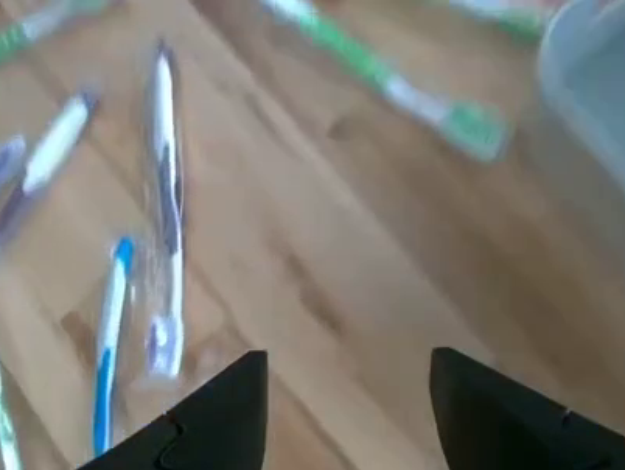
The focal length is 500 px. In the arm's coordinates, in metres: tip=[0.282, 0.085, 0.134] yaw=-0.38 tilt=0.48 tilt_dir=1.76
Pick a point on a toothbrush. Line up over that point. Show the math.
Toothbrush: pixel (467, 123)
Where the gripper would land: (411, 329)
Gap right in the image ≈ 0.027 m
Gap up in the image ≈ 0.100 m
Image right, in the arm's axes = (cos(yaw), sin(yaw)) = (cos(-0.38), sin(-0.38)) = (0.929, -0.371)
Image up, in the arm's axes = (-sin(yaw), cos(yaw)) = (0.371, 0.929)
Move = gap right × image right + gap up × image up = 0.027 × (0.929, -0.371) + 0.100 × (0.371, 0.929) = (0.062, 0.083) m
New position = tip + move = (0.282, 0.085) + (0.062, 0.083) = (0.344, 0.168) m
Length of the move = √(0.062² + 0.083²) = 0.104 m
Lined up to begin with (within 0.02 m)? 0.104 ≥ 0.02, so no
